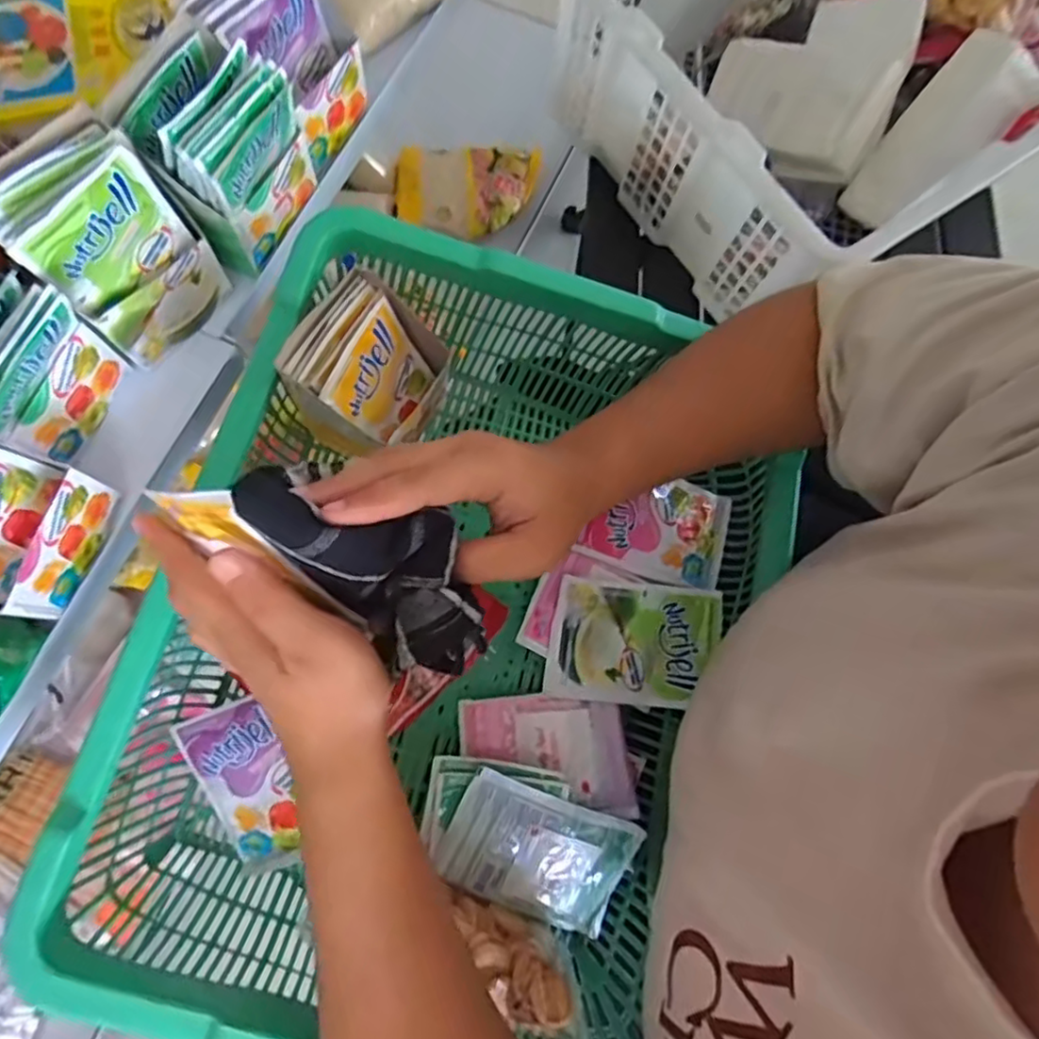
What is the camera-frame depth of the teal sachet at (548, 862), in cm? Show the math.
Opposite edges: (425, 810), (613, 893)
Real size across the line of sight ≈ 12.5 cm
Size in the image = √((613 − 425)² + (893 − 810)²) = 206 px
Focal length ≈ 640 px
Depth = focal length × real size / size in the image = 640 × 12.5 / 206 = 38.8 cm
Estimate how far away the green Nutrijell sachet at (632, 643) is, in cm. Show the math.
Opposite edges: (552, 623), (717, 645)
Real size across the line of sight ≈ 10.9 cm
Size in the image = √((717 − 552)² + (645 − 623)²) = 166 px
Depth = focal length × real size / size in the image = 640 × 10.9 / 166 = 42.0 cm
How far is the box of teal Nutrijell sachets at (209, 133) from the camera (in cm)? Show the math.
Opposite edges: (151, 49), (292, 222)
Real size across the line of sight ≈ 14.2 cm
Size in the image = √((292 − 151)² + (222 − 49)²) = 223 px
Depth = focal length × real size / size in the image = 640 × 14.2 / 223 = 40.8 cm
